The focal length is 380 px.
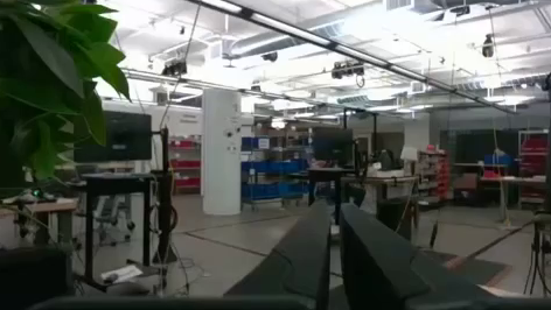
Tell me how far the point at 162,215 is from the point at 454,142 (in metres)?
4.045

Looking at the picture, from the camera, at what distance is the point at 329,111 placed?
539.6 centimetres

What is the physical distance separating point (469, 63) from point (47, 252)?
5.191 metres

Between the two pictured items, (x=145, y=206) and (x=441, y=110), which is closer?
(x=145, y=206)

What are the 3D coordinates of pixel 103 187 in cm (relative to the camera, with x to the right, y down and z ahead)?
(-131.4, 24.6, 297.7)

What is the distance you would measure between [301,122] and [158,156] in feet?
8.173

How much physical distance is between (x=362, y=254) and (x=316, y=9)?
4415mm

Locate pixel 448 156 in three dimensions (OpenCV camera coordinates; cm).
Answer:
(247.1, 2.5, 521.9)

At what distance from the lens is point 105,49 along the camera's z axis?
256 mm

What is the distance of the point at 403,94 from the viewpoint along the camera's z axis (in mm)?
5265

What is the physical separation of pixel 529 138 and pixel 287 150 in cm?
335.7

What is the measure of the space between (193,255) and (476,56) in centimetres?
445.1

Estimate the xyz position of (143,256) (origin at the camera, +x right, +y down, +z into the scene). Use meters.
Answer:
(-1.135, 0.879, 3.326)

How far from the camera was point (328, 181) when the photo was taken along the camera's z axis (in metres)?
4.488

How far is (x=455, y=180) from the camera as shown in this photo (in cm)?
523.1

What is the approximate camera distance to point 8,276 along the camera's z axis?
6.599ft

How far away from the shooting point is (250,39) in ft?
15.727

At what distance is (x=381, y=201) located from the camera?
4.436 meters

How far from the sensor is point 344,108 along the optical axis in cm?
532.9

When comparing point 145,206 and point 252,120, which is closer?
point 145,206
